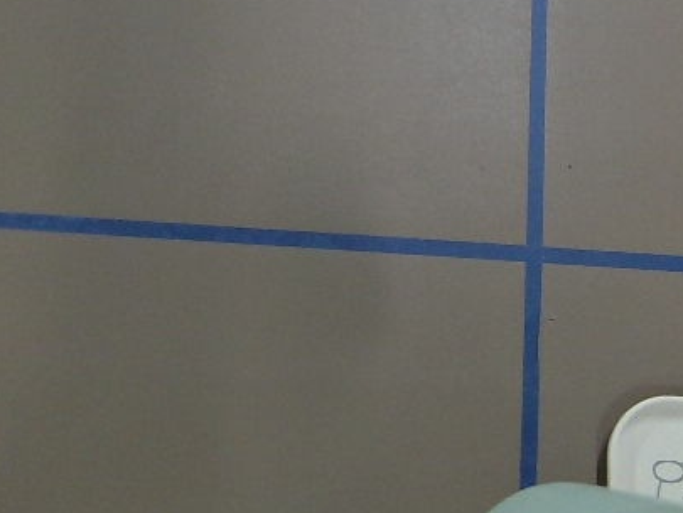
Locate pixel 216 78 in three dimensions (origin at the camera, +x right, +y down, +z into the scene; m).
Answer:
(-0.075, -0.108, 0.475)

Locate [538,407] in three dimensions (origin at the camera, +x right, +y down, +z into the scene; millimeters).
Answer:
(112, 86, 439)

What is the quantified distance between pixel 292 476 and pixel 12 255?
7.88 inches

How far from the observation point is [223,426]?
43.5cm

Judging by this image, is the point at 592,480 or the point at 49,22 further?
the point at 49,22

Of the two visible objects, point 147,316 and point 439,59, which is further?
point 439,59

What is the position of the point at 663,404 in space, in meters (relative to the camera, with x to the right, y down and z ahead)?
(0.184, 0.084, 0.435)

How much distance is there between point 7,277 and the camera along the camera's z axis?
0.450 metres

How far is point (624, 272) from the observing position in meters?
0.455

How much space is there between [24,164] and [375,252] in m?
0.209

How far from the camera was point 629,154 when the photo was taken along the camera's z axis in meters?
0.469

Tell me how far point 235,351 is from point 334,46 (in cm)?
19.5

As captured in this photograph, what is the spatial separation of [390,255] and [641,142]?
0.173 metres

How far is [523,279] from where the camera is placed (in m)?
0.453

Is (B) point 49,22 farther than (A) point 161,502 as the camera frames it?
Yes

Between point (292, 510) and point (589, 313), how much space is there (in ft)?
0.664

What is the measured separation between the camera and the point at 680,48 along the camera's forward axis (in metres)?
0.484

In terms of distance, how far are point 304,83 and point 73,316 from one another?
0.190 meters

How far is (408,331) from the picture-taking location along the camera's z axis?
17.57 inches

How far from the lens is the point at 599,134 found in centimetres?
47.1

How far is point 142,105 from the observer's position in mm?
471
